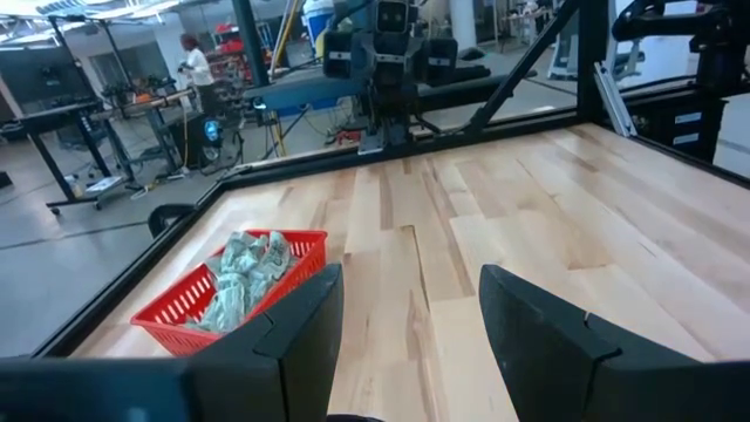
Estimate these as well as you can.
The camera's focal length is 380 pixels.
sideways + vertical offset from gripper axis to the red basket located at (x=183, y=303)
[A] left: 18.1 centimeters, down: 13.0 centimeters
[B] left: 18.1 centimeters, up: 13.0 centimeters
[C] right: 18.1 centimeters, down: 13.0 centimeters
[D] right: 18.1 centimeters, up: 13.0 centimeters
[A] left: 18.1 centimeters, down: 13.0 centimeters
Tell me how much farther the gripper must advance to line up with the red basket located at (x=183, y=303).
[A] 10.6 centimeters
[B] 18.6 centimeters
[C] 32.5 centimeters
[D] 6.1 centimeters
[B] 18.6 centimeters
